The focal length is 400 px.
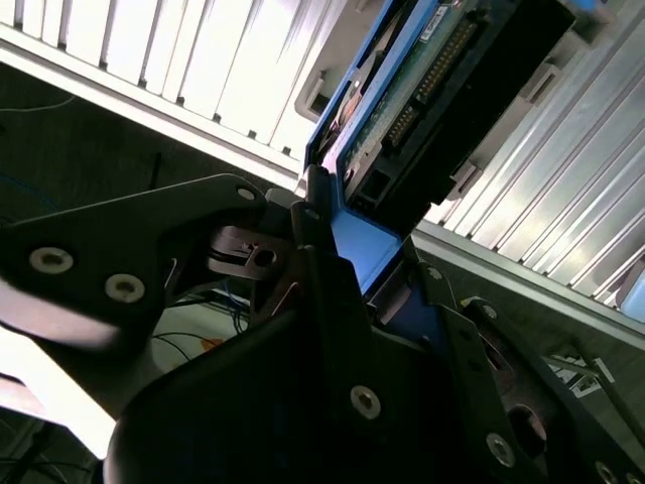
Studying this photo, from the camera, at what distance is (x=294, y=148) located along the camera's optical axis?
43.2cm

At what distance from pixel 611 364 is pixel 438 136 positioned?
2.067 meters

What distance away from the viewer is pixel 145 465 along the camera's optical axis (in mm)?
51

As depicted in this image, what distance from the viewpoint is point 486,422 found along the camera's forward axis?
0.246ft

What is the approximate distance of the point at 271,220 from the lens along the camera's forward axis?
11.6 centimetres

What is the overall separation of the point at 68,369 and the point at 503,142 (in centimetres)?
43.7

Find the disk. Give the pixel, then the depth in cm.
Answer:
(428,82), 11.2 cm

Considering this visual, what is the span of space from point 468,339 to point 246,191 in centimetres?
7.0

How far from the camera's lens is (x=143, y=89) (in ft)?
1.325

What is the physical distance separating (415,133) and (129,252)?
3.28 inches

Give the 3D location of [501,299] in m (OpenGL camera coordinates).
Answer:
(0.699, -0.233, -1.544)

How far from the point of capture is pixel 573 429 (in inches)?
3.49

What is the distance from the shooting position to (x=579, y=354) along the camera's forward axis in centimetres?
163.7

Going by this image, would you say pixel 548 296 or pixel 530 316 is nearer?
pixel 548 296

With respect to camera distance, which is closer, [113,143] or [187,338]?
[113,143]

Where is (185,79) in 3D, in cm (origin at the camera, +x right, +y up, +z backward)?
(-13.6, 16.2, -39.8)

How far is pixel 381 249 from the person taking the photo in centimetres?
13.2

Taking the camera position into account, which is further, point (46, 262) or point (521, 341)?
point (521, 341)
